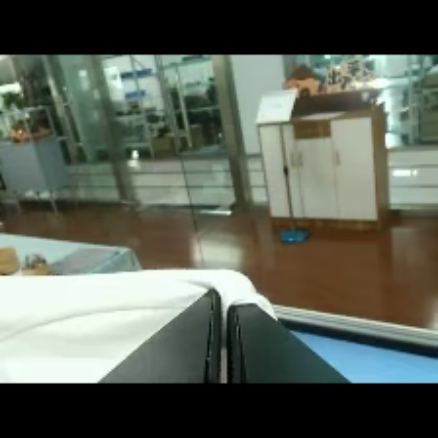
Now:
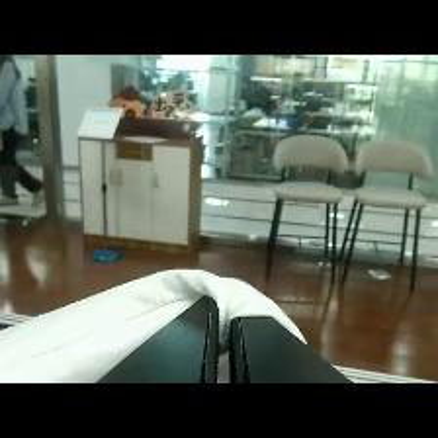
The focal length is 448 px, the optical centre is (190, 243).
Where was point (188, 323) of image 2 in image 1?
on the gripper
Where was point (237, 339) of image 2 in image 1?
on the gripper
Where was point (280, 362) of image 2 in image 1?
on the gripper
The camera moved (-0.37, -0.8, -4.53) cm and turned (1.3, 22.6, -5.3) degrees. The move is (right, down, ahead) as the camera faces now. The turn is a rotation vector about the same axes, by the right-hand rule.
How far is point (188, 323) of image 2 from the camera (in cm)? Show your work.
Match in image 1: it moves with the camera, so can't triangulate
Estimated depth ≈ 13.9 cm
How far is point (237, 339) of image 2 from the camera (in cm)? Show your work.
Match in image 1: it moves with the camera, so can't triangulate
Estimated depth ≈ 13.6 cm
